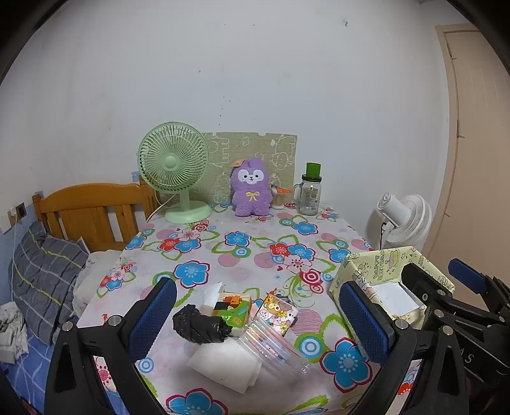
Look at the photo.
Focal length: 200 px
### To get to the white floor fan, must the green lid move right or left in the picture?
right

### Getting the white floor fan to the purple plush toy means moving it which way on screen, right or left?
left

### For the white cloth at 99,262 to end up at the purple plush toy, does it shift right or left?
right

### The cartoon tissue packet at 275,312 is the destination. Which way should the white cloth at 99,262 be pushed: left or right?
right

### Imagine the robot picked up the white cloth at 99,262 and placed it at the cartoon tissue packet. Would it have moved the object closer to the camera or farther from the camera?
closer

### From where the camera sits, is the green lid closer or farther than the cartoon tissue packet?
farther

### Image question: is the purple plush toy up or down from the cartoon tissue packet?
up

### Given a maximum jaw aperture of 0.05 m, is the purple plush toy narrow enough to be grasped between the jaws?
no

